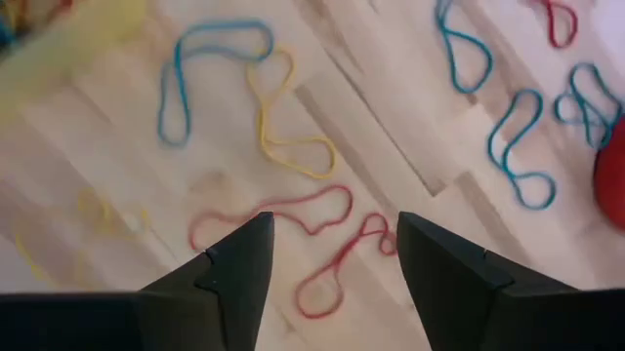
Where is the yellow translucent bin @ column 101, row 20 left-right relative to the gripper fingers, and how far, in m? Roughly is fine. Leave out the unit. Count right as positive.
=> -0.17
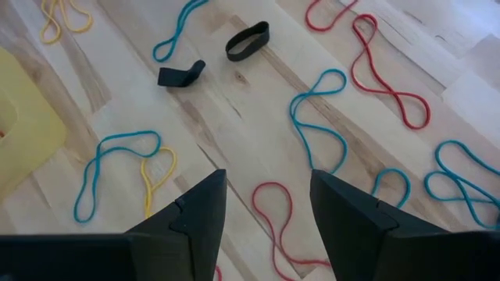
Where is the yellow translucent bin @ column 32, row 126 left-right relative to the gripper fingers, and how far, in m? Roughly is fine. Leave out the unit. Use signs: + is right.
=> -0.23
